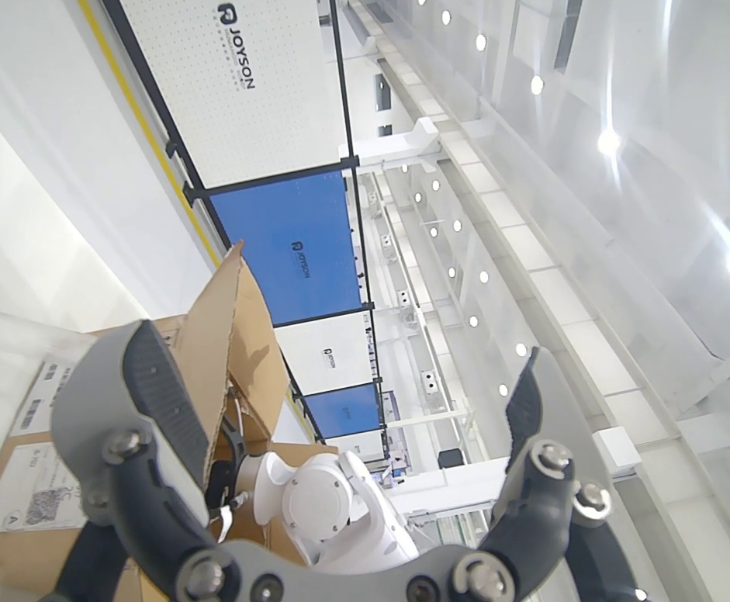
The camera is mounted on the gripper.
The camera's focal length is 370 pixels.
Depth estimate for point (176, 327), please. 37.8 cm
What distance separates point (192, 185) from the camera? 248.6 cm
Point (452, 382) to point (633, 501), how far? 336.2 cm
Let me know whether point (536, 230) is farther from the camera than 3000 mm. yes
